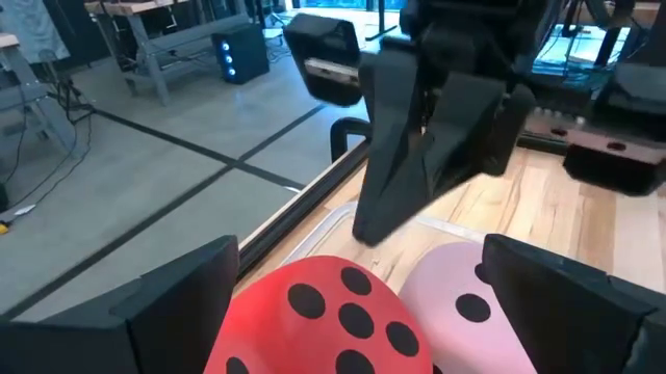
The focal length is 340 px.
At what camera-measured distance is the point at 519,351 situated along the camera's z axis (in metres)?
0.152

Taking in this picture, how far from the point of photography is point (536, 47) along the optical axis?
0.467ft

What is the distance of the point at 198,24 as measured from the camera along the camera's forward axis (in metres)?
3.539

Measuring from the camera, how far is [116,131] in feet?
9.379

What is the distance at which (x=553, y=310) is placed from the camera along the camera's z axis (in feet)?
0.258

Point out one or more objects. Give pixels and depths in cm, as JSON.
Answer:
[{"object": "red die", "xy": [313, 322], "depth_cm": 13.1}]

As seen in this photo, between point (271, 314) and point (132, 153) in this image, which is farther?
point (132, 153)

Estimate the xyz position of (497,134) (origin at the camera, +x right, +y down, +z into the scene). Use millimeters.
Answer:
(70, -24, 143)

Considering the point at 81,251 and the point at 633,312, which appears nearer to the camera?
the point at 633,312

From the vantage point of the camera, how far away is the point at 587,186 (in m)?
0.489

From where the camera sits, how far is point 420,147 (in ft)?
0.450

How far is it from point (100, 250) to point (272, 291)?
1965 mm

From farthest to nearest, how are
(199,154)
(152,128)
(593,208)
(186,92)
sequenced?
1. (186,92)
2. (152,128)
3. (199,154)
4. (593,208)

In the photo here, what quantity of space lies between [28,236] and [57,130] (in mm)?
1146

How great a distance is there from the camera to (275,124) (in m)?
2.696

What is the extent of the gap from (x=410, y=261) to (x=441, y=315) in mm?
244

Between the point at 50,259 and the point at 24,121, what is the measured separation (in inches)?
69.32

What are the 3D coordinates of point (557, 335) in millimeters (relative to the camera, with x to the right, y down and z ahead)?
(52, 34, 78)
